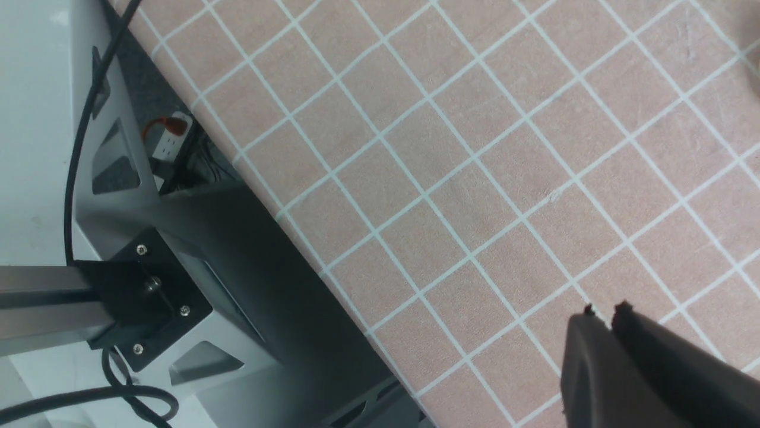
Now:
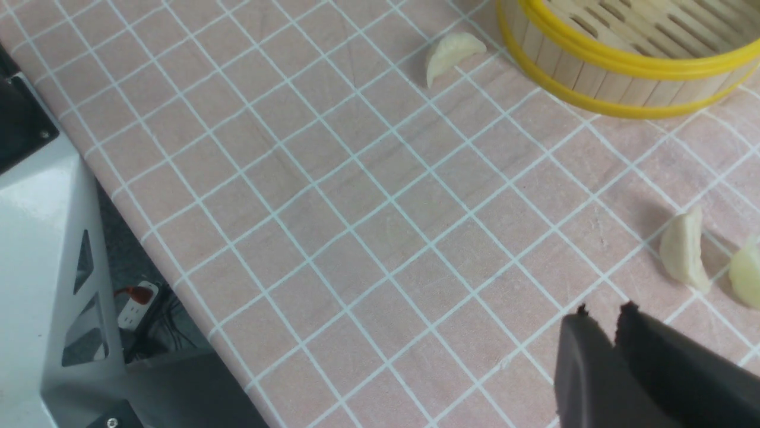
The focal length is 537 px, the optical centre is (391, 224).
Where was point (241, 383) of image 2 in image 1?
[271, 212]
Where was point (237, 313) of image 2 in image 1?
[260, 138]
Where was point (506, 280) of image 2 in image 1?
[566, 101]
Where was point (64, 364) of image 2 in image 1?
[95, 191]
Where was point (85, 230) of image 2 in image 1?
[94, 47]
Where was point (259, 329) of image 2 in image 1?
[285, 156]
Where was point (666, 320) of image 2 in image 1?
[753, 148]
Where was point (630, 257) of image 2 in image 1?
[721, 72]
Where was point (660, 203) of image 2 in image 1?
out of view
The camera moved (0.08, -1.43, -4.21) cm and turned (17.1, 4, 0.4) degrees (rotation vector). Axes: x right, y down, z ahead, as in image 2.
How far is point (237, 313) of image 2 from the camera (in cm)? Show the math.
In image 1: (260, 138)
Lens distortion: small
Corrected for the turn = (260, 138) rotated by (-17.1, -4, -0.4) degrees = (220, 301)
Shift in x = 220 - 237 = -17 px
Pixels from centre = 220 - 391 = -171 px
Depth = (focal length * move right - pixels from centre * move ahead) / shift = (537 * 0.08 - (-171) * (-4.21)) / (-17) = (42.96 - 719.91) / (-17) = -676.95 / (-17) = 39.8 cm
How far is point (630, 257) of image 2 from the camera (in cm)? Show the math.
In image 1: (721, 72)
Lens distortion: small
Corrected for the turn = (721, 72) rotated by (-17.1, -4, -0.4) degrees = (660, 237)
Shift in x = 660 - 630 = 30 px
Pixels from centre = 660 - 391 = 269 px
Depth = (focal length * move right - pixels from centre * move ahead) / shift = (537 * 0.08 - 269 * (-4.21)) / 30 = (42.96 - (-1132.49)) / 30 = 1175.45 / 30 = 39.2 cm
